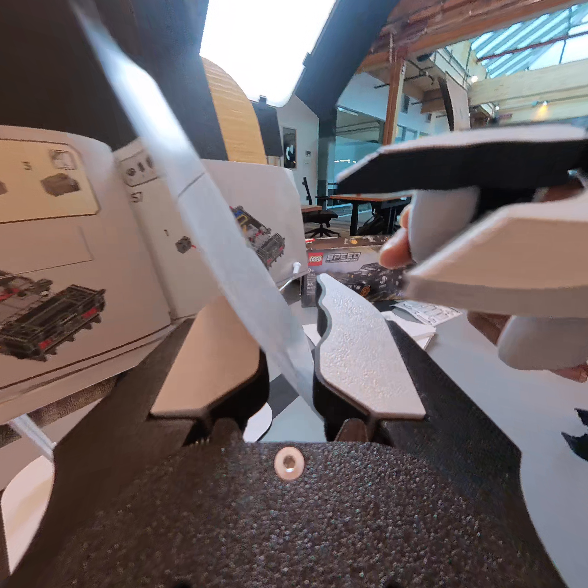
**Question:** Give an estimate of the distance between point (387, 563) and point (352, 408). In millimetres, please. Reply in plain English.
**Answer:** The direct distance between point (387, 563) and point (352, 408) works out to 29 millimetres.

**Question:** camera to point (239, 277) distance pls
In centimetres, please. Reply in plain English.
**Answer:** The distance from the camera to point (239, 277) is 7.4 centimetres.

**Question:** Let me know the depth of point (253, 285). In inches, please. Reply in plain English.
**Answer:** Looking through the camera, point (253, 285) is about 3.1 inches away.

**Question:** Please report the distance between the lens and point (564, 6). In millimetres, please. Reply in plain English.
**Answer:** From where the picture was taken, point (564, 6) is about 3103 millimetres away.

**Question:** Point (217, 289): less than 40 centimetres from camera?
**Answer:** yes

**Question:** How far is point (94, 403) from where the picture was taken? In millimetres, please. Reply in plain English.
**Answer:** The depth of point (94, 403) is 328 millimetres.

